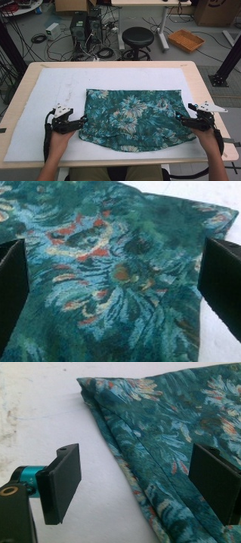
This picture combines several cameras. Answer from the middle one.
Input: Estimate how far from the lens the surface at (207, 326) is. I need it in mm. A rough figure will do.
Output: The surface at (207, 326) sits about 168 millimetres away.
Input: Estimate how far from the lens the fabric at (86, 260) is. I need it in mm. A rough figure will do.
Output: The fabric at (86, 260) sits about 178 millimetres away.
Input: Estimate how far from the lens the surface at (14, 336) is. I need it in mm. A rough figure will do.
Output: The surface at (14, 336) sits about 141 millimetres away.
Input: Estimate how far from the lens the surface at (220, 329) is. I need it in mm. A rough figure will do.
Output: The surface at (220, 329) sits about 167 millimetres away.
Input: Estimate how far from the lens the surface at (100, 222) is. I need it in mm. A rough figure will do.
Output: The surface at (100, 222) sits about 209 millimetres away.
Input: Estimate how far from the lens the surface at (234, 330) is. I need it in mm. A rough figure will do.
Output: The surface at (234, 330) sits about 93 millimetres away.
